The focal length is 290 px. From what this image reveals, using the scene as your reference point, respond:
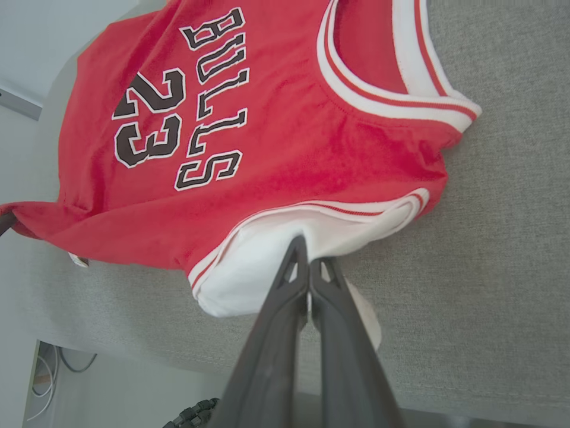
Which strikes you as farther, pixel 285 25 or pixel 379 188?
pixel 285 25

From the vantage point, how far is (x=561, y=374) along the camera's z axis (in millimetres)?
119

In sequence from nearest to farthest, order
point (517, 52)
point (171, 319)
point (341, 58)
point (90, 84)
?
1. point (517, 52)
2. point (341, 58)
3. point (171, 319)
4. point (90, 84)

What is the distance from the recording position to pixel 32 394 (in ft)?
2.98

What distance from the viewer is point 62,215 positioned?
30.2cm

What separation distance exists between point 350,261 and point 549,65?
0.15 meters

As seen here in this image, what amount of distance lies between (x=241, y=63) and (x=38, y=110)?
103.3 centimetres

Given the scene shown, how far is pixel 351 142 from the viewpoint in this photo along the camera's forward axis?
0.17 metres

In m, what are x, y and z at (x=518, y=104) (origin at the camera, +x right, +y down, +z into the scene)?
(0.119, -0.056, 0.134)

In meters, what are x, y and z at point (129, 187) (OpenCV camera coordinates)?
(-0.145, -0.025, 0.288)

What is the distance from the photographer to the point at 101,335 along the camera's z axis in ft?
1.03

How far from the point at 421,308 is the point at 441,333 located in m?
0.02

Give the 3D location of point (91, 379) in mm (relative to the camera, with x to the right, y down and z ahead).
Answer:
(-550, 472, 873)

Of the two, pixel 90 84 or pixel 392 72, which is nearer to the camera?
pixel 392 72

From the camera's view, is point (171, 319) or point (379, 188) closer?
point (379, 188)

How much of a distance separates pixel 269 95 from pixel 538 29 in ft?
0.53

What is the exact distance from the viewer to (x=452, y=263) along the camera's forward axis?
0.472 ft

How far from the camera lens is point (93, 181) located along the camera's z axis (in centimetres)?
30.3

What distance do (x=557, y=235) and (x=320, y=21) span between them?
0.634ft

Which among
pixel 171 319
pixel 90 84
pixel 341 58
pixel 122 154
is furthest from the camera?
pixel 90 84

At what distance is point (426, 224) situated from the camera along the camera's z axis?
0.15 metres

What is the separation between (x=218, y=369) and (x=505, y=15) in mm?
301

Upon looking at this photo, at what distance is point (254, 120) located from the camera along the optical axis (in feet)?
0.70
